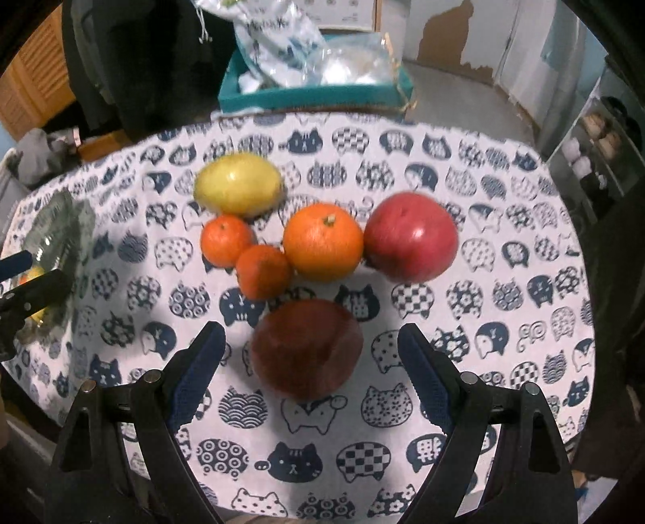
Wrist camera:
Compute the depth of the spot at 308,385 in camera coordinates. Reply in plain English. About 126 millimeters from the camera.
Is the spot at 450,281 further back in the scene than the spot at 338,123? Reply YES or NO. NO
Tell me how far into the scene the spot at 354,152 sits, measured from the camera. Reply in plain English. It's about 250 millimeters away.
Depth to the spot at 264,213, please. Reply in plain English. I'd say 237 millimeters.
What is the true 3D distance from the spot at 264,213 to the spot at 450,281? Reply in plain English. It comes to 189 millimeters.
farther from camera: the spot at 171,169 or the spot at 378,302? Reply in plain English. The spot at 171,169 is deeper.
